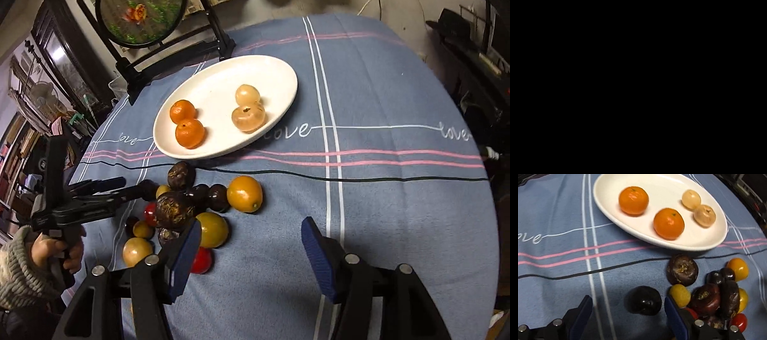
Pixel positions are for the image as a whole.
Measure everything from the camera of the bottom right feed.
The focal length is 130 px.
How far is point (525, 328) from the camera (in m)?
0.059
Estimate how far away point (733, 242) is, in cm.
20.6
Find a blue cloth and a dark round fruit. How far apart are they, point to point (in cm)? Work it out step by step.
Blue cloth: at (533, 279), depth ≈ 13.3 cm
Dark round fruit: at (645, 300), depth ≈ 12.5 cm
Offset in the image plane ≈ 13.9 cm
Depth offset = 13.3 - 12.5 = 0.8 cm
Straight-line distance = √(offset in the image plane² + depth offset²) = √(13.9² + 0.8²) = 13.9 cm
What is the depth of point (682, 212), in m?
0.217
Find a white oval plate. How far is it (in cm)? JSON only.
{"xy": [670, 177], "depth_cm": 25.9}
